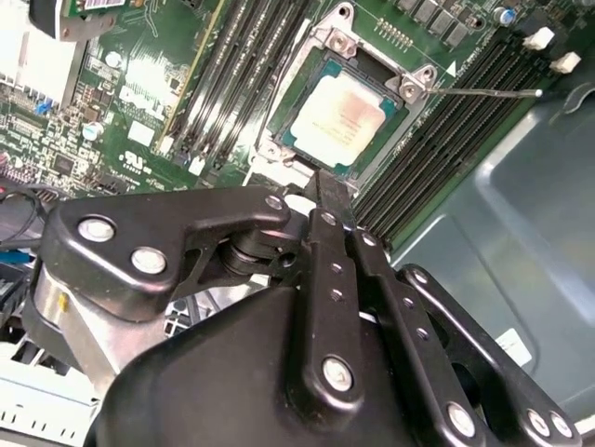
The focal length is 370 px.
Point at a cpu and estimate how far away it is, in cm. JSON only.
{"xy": [343, 114], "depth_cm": 20.3}
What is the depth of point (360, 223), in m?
0.249
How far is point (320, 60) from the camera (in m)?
0.194
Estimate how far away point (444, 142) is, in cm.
21.9
